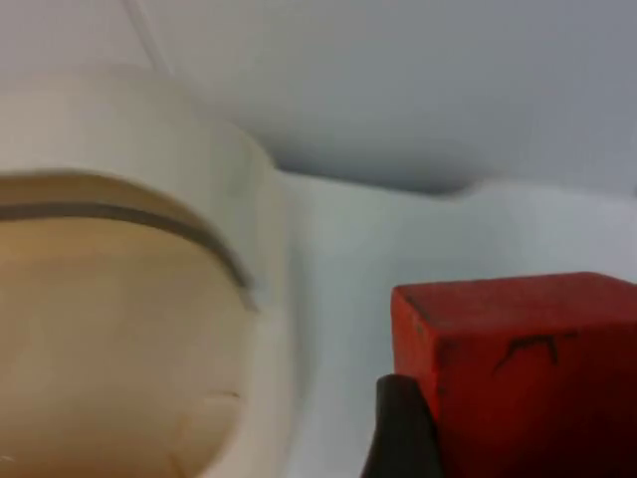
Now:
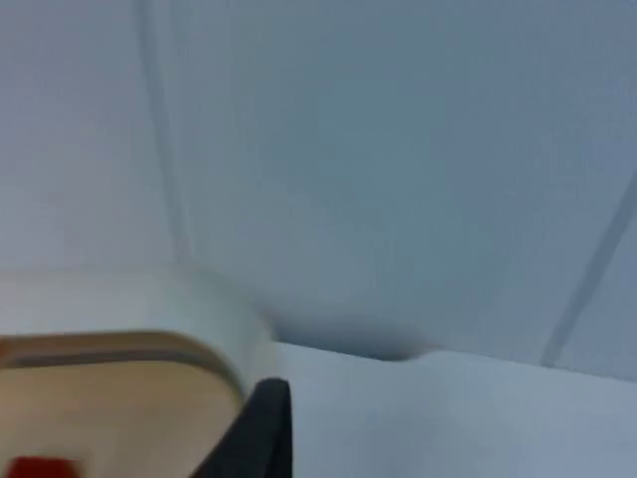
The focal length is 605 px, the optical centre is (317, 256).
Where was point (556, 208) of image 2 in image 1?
out of view
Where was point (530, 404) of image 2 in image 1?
[606, 240]
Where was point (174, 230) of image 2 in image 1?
[142, 26]
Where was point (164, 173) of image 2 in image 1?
out of view
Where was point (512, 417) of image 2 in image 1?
[582, 257]
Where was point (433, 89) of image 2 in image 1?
out of view
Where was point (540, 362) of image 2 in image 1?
[624, 187]
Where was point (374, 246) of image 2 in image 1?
[410, 35]
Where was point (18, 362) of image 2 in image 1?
out of view
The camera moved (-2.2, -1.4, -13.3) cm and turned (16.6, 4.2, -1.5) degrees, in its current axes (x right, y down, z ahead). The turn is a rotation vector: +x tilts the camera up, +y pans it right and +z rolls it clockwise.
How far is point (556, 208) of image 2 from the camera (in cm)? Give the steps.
Match in image 1: out of view, so can't triangulate
Depth ≈ 51.9 cm
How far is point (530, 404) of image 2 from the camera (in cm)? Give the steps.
Match in image 1: (606, 240)
Lens distortion: small
Without the rotation = (606, 240) rotated by (-16.6, -4.2, 1.5) degrees = (560, 424)
Parallax in x = 560 - 530 = 30 px
Pixels from centre = 560 - 317 = 243 px
Depth = (focal length × move right - pixels from centre × move ahead) / parallax = (605 × (-2.2) - 243 × (-13.3)) / 30 = (-1331 - (-3231.9)) / 30 = 1900.9 / 30 = 63.4 cm
